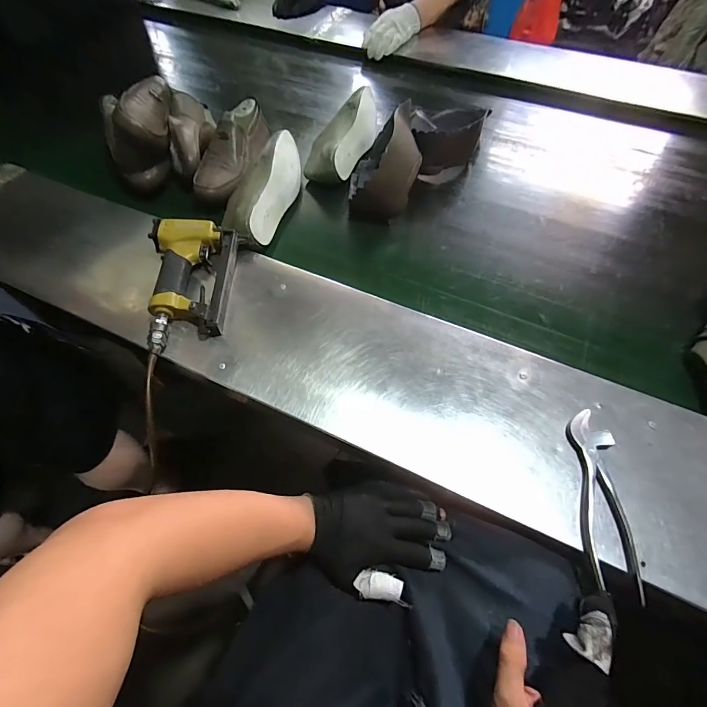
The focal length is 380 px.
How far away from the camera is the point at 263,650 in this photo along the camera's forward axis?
41.1cm

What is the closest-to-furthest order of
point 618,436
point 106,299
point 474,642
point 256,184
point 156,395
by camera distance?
point 474,642 < point 618,436 < point 256,184 < point 106,299 < point 156,395

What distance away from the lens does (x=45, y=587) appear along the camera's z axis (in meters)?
0.20

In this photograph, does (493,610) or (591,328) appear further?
(591,328)

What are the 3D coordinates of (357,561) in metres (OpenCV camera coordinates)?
(0.005, 0.225, 0.409)

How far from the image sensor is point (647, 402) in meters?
0.46

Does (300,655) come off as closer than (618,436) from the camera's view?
Yes

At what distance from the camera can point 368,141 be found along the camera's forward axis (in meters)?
0.79

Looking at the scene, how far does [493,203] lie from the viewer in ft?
2.41

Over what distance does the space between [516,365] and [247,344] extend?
1.204 ft

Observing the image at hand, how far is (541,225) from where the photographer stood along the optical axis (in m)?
0.69

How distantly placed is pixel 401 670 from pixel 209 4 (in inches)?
70.57

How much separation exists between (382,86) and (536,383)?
97.1cm

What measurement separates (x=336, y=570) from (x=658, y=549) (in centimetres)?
33.5

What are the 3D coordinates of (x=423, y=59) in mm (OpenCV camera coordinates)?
(200, -838, 1078)

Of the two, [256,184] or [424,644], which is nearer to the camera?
[424,644]

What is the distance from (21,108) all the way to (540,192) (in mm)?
1468

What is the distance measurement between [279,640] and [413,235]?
651mm

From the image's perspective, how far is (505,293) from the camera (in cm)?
59.3

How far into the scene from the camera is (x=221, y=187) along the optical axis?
68.9 centimetres

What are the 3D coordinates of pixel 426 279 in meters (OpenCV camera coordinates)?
(0.124, -0.125, 0.638)

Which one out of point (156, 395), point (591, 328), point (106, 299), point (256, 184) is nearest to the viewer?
point (591, 328)

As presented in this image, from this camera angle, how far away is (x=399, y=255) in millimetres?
692
